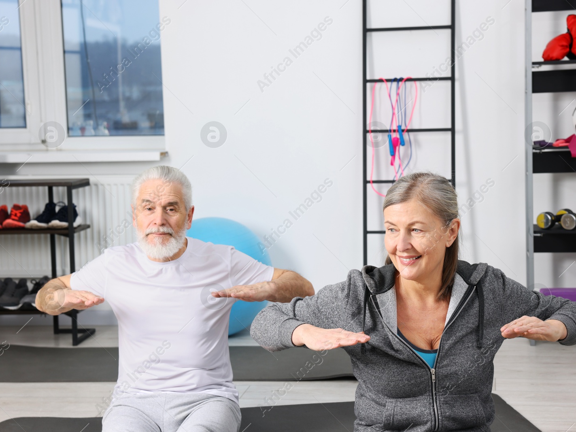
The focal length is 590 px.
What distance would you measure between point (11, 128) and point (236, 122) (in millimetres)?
1668

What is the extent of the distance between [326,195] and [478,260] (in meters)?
1.04

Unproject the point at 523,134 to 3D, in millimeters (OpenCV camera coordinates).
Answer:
(1439, -499, 3571)

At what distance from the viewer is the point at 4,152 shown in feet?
13.3

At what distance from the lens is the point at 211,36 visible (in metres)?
3.78

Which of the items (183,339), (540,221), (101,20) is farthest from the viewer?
(101,20)

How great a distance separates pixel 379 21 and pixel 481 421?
8.95 feet

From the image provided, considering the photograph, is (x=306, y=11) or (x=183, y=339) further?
(x=306, y=11)

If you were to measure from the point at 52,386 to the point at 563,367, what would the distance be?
259cm

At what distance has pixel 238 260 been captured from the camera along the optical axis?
6.87 feet

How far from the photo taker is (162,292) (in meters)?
1.94

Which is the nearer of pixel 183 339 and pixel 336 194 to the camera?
pixel 183 339

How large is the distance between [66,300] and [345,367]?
5.45ft

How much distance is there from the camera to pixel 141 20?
403 centimetres

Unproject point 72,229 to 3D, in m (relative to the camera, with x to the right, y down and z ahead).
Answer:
(-1.29, 0.08, 3.54)

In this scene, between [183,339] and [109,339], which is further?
[109,339]

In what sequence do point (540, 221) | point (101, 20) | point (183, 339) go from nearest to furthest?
1. point (183, 339)
2. point (540, 221)
3. point (101, 20)

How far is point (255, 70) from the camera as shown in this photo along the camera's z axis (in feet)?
12.3

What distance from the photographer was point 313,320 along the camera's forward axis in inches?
62.7

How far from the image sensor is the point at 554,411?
2479 millimetres

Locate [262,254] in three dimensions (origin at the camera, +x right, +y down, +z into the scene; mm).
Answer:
(-154, 232, 3545)

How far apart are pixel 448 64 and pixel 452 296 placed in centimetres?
240

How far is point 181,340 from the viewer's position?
6.19ft
